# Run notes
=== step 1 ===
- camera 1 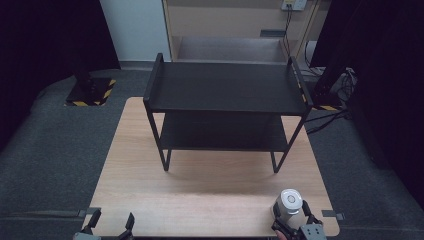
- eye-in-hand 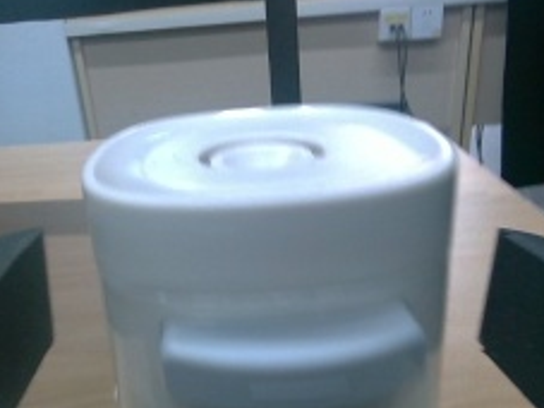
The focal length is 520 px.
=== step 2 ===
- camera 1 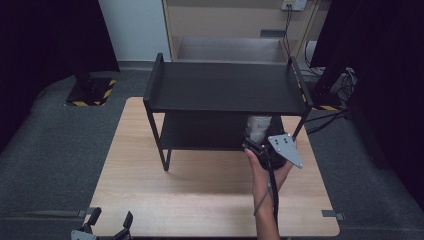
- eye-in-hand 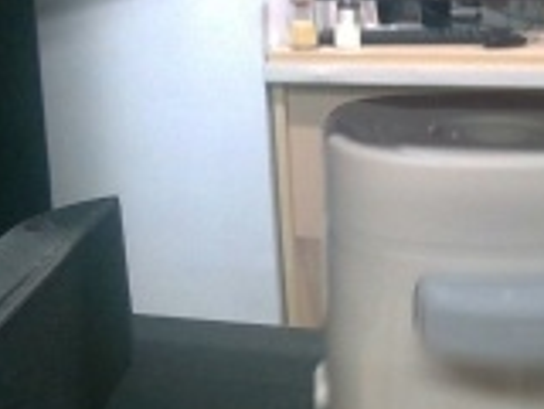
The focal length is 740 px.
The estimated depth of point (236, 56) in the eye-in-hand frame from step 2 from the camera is 5.3 feet.
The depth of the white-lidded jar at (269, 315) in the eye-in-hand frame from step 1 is 0.2 feet.
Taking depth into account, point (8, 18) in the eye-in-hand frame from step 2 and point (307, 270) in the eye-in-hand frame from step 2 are 2.6 feet apart.
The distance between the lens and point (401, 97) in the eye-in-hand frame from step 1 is 5.4 feet.
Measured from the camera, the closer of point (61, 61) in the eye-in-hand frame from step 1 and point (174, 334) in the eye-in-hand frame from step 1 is point (174, 334) in the eye-in-hand frame from step 1.
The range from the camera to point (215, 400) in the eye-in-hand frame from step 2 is 1.9 feet.
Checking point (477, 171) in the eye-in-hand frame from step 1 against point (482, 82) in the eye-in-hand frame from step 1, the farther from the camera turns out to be point (482, 82) in the eye-in-hand frame from step 1.
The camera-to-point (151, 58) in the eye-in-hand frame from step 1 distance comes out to 5.3 feet.
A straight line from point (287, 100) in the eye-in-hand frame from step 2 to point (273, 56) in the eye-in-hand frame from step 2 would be 0.3 feet long.
